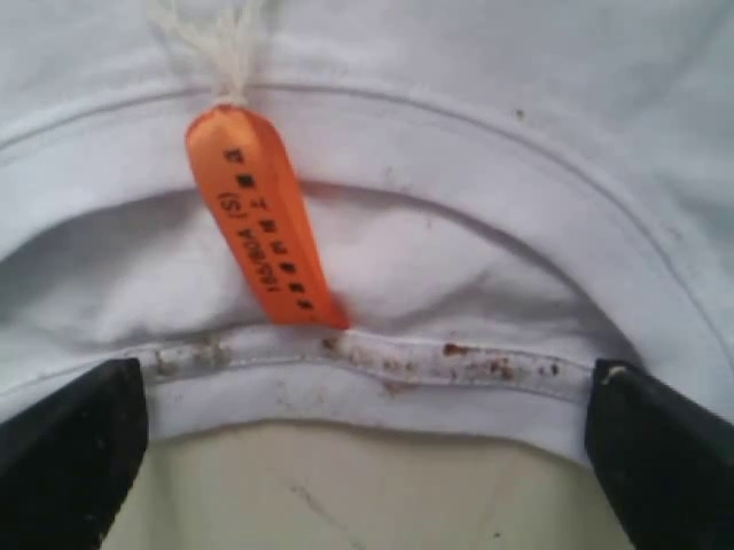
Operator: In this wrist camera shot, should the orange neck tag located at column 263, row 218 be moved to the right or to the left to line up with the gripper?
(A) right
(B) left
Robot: (A)
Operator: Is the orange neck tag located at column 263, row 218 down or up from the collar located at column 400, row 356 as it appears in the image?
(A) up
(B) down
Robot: (A)
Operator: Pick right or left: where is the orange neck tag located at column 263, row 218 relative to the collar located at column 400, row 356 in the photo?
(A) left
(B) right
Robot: (A)
